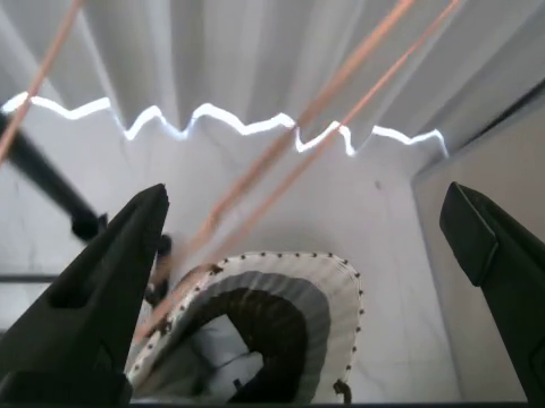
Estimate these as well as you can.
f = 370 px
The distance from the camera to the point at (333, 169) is 127.4 cm.
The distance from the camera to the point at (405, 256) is 121.6 cm.
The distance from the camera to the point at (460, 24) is 83.6 cm.
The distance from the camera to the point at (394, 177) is 131.0 cm.
